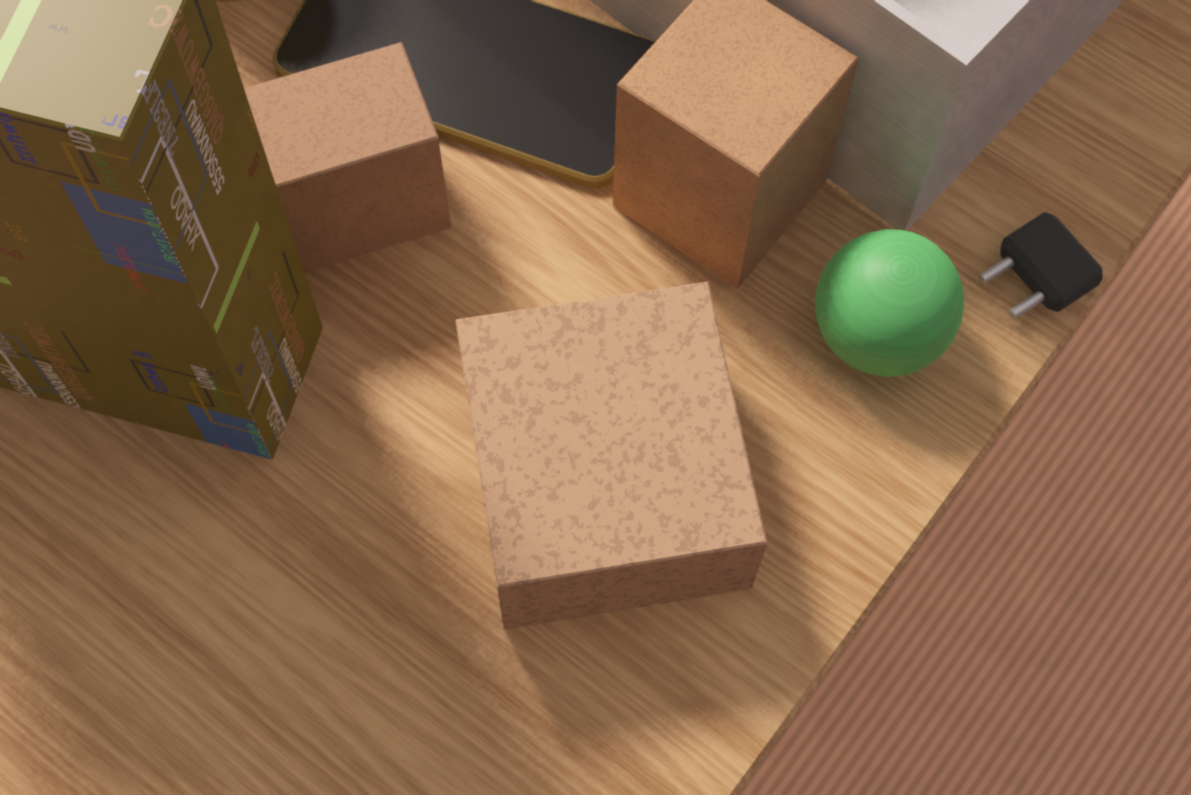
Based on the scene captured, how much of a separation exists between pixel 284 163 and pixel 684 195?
0.500 ft

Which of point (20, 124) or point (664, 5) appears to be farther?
point (664, 5)

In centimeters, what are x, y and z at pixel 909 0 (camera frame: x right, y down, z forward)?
(13.8, -17.5, 72.1)

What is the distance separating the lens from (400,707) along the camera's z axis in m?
0.598

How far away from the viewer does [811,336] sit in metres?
0.659

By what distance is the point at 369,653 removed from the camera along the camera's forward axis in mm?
605

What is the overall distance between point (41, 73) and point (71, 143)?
0.020m

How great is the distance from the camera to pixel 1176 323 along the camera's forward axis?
165.0 cm

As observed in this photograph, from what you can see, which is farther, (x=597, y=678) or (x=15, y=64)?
(x=597, y=678)

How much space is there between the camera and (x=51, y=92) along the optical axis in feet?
1.410

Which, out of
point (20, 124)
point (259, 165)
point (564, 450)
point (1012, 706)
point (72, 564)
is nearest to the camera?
point (20, 124)

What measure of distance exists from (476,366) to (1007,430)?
1.106 metres

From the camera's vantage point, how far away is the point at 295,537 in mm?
623

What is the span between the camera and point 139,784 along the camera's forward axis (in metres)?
0.586

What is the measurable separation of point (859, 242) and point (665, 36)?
0.349 ft

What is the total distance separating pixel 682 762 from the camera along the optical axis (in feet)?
1.937

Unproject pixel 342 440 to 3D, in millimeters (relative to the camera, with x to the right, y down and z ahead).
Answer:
(-99, 17, 639)
